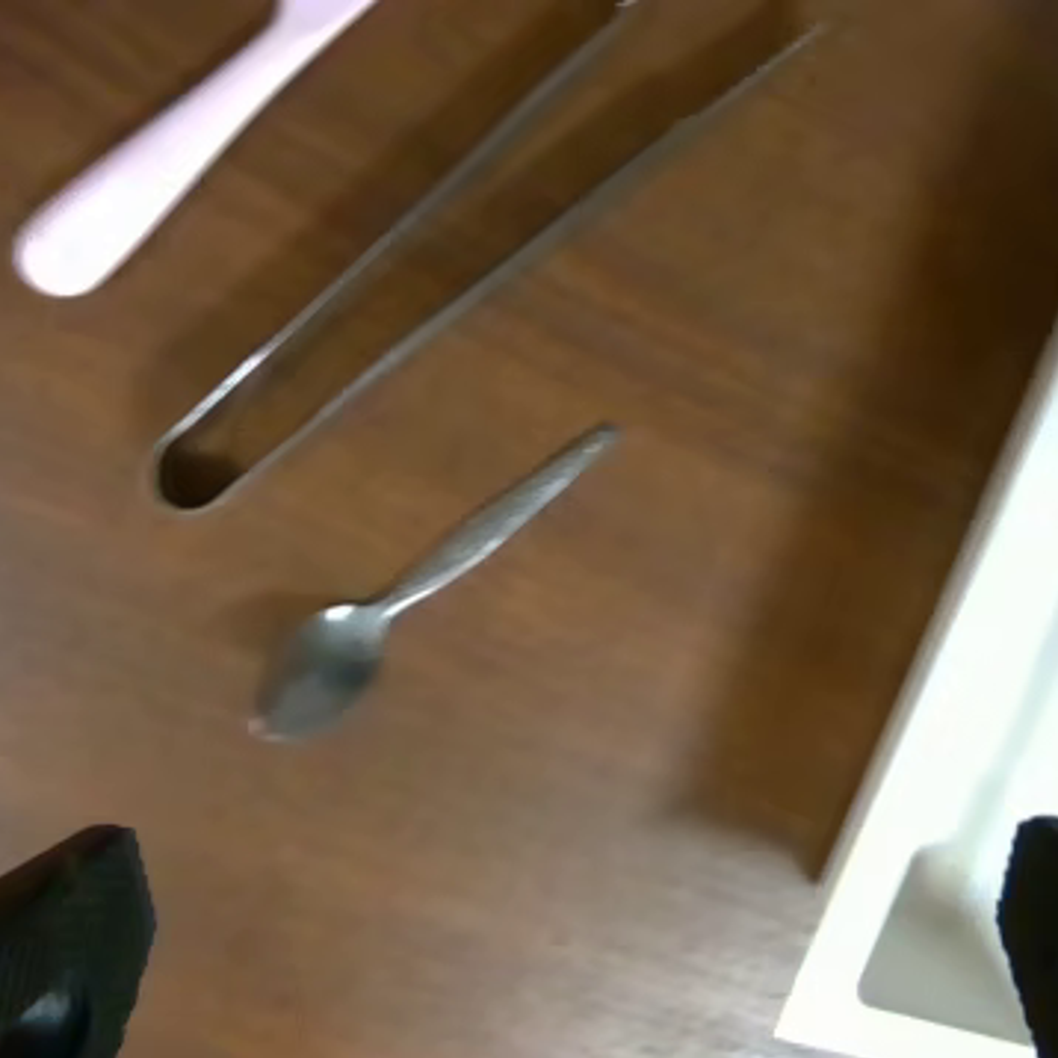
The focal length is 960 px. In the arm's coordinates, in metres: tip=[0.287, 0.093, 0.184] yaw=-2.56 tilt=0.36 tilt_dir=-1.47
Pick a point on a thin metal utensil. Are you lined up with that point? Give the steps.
Thin metal utensil: at (687, 128)
Where the gripper would land: (466, 560)
Offset right in the image ≈ 0.065 m
Offset up in the image ≈ 0.127 m
Image right, in the arm's axes = (cos(yaw), sin(yaw)) = (cos(-2.56), sin(-2.56)) = (-0.836, -0.549)
Image up, in the arm's axes = (-sin(yaw), cos(yaw)) = (0.549, -0.836)
Move = offset right × image right + offset up × image up = 0.065 × (-0.836, -0.549) + 0.127 × (0.549, -0.836) = (0.015, -0.142) m
Target = tip + move = (0.287, 0.093) + (0.015, -0.142) = (0.302, -0.049) m
Distance to move = √(0.015² + (-0.142)²) = 0.143 m
Lined up (within 0.02 m)? 0.143 ≥ 0.02, so no
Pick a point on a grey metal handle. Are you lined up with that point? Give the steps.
Grey metal handle: at (509, 512)
Where the gripper would land: (466, 560)
Offset right in the image ≈ 0.013 m
Offset up in the image ≈ 0.014 m
Image right, in the arm's axes = (cos(yaw), sin(yaw)) = (cos(-2.56), sin(-2.56)) = (-0.836, -0.549)
Image up, in the arm's axes = (-sin(yaw), cos(yaw)) = (0.549, -0.836)
Move = offset right × image right + offset up × image up = 0.013 × (-0.836, -0.549) + 0.014 × (0.549, -0.836) = (-0.003, -0.019) m
Target = tip + move = (0.287, 0.093) + (-0.003, -0.019) = (0.284, 0.074) m
Distance to move = √((-0.003)² + (-0.019)²) = 0.019 m
Lined up (within 0.02 m)? 0.019 < 0.02, so yes
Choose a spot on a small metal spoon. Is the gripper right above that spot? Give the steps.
Small metal spoon: at (332, 660)
Where the gripper would land: (466, 560)
Offset right in the image ≈ -0.040 m
Offset up in the image ≈ -0.029 m
Image right, in the arm's axes = (cos(yaw), sin(yaw)) = (cos(-2.56), sin(-2.56)) = (-0.836, -0.549)
Image up, in the arm's axes = (-sin(yaw), cos(yaw)) = (0.549, -0.836)
Move = offset right × image right + offset up × image up = -0.040 × (-0.836, -0.549) + (-0.029) × (0.549, -0.836) = (0.018, 0.046) m
Target = tip + move = (0.287, 0.093) + (0.018, 0.046) = (0.305, 0.139) m
Distance to move = √(0.018² + 0.046²) = 0.049 m
Lined up (within 0.02 m)? 0.049 ≥ 0.02, so no
